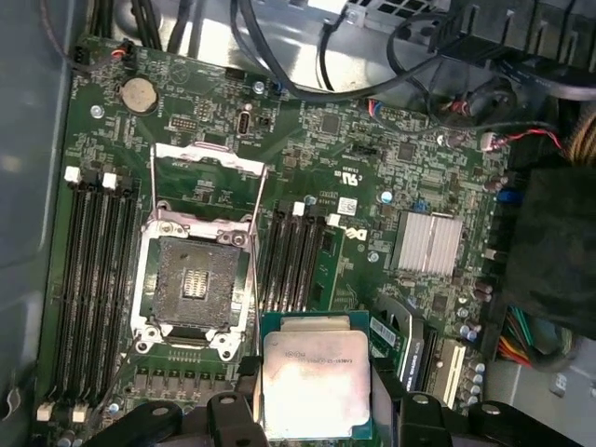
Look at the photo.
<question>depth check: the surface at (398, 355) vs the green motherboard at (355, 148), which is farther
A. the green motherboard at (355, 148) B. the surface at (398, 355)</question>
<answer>A</answer>
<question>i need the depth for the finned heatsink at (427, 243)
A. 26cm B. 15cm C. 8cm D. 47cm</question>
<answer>A</answer>
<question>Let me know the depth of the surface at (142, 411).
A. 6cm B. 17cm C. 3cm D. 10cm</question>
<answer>D</answer>
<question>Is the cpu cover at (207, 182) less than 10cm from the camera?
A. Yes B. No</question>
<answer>B</answer>
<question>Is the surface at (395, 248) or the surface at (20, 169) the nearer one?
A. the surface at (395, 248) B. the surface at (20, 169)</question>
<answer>B</answer>
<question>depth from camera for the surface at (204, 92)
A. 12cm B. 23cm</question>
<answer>B</answer>
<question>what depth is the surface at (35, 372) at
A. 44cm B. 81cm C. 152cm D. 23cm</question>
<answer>D</answer>
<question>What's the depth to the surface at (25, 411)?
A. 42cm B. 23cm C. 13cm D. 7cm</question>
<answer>B</answer>
